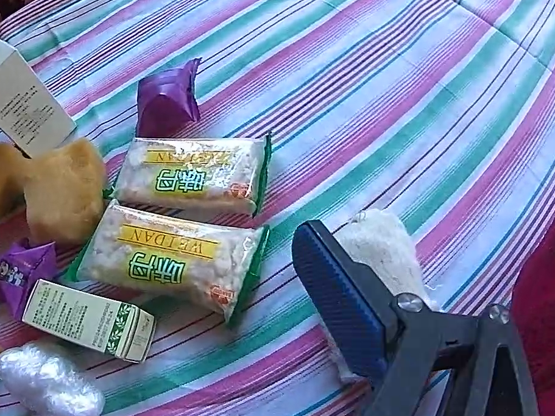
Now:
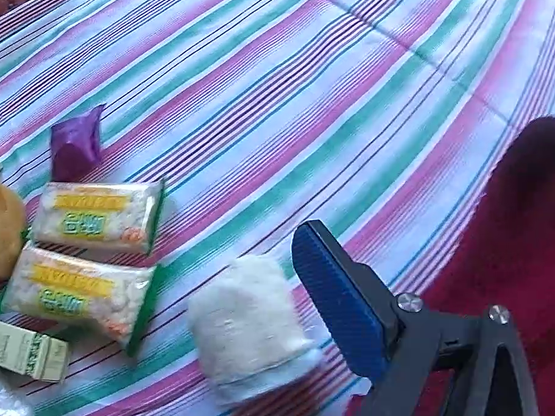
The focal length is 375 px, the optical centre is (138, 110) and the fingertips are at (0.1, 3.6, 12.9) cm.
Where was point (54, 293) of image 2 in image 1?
[147, 256]
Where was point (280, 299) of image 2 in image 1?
[409, 253]
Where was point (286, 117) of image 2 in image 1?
[386, 80]
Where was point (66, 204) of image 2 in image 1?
[158, 160]
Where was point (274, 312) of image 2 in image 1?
[406, 266]
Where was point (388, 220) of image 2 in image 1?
[492, 184]
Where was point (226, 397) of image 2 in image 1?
[338, 374]
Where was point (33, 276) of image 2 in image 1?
[120, 237]
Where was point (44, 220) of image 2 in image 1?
[131, 177]
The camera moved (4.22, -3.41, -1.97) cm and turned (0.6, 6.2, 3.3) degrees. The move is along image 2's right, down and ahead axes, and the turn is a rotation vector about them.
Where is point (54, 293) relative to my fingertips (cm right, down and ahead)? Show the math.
Same point in image 1: (147, 256)
Lens distortion: too large to triangulate
Estimated depth: about 21.5 cm
Right of the camera: about -5.4 cm
Down from the camera: about 11.7 cm
Offset = (right, down, depth) - fingertips = (-5.4, 11.7, 21.5) - (0.1, 3.6, 12.9) = (-5.5, 8.1, 8.6) cm
Would the fingertips close on that exact spot? no
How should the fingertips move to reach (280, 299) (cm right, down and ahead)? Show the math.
Same point in image 1: (409, 253)
Lens distortion: too large to triangulate
Estimated depth: about 16.0 cm
Right of the camera: about 7.1 cm
Down from the camera: about 9.4 cm
Offset = (right, down, depth) - fingertips = (7.1, 9.4, 16.0) - (0.1, 3.6, 12.9) = (7.0, 5.8, 3.1) cm
Would the fingertips close on that exact spot? no
